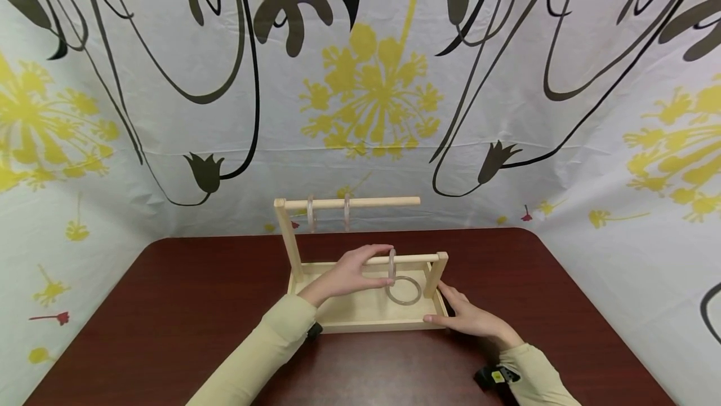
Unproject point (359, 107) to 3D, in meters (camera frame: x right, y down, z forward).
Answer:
(0.008, -0.182, 0.465)

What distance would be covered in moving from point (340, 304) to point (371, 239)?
0.724ft

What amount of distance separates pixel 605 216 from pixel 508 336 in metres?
0.340

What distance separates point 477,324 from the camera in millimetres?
434

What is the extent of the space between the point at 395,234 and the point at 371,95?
406 millimetres

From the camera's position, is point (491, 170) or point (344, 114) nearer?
point (344, 114)

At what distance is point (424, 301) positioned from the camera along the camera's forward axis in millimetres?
548

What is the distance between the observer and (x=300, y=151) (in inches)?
20.58

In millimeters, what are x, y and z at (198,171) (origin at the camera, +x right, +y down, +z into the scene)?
(-312, -68, 537)

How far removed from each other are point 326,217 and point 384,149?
0.847 ft

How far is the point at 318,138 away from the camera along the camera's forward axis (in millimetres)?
503

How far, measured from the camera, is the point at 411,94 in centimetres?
45.3

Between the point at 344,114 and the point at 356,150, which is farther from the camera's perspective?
the point at 356,150

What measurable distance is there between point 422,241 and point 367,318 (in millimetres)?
265

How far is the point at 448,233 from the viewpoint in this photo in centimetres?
71.2

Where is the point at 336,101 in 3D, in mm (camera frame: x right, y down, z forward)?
(-30, -190, 456)

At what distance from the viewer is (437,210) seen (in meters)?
0.661

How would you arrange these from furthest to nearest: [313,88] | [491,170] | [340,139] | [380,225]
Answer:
[380,225], [491,170], [340,139], [313,88]

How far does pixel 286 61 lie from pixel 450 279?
0.559m

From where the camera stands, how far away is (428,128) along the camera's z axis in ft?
1.625

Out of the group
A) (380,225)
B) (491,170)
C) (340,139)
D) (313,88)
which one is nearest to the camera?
(313,88)

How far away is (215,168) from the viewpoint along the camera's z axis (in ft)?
1.760

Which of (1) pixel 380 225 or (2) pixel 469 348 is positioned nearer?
(2) pixel 469 348
